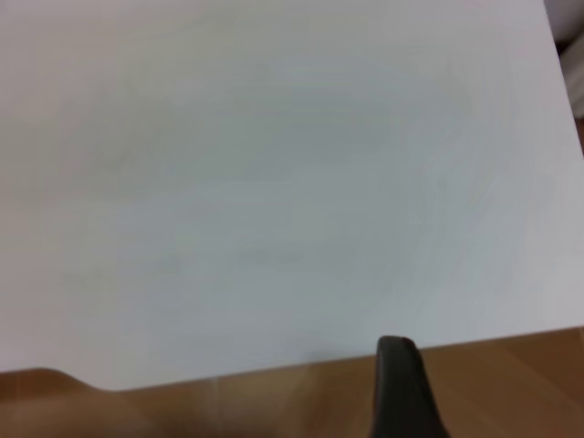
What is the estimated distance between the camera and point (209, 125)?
461 mm

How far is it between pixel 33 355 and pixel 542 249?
0.41 m

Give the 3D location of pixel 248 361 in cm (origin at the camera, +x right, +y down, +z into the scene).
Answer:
(-2.9, 10.5, 42.4)

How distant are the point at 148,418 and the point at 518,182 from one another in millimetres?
352

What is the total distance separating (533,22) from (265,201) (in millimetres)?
287

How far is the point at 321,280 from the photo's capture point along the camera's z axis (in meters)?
0.44

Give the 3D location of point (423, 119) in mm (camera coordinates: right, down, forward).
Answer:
(116, -89, 472)

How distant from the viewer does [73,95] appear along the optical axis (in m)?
0.46

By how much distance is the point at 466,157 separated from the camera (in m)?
0.47

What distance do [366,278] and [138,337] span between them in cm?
18.2

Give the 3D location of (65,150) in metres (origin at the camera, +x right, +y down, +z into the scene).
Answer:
(-0.179, -0.059, 0.451)

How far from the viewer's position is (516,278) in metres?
0.45

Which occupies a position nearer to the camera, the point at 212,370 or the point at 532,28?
the point at 212,370

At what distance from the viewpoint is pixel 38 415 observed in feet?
1.39

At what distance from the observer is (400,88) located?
1.563 feet

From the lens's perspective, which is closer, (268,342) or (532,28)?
(268,342)

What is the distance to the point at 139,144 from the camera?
0.46 m

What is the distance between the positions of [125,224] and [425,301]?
0.24 meters

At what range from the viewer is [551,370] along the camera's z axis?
48.7 centimetres

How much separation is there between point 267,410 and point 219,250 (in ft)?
0.43
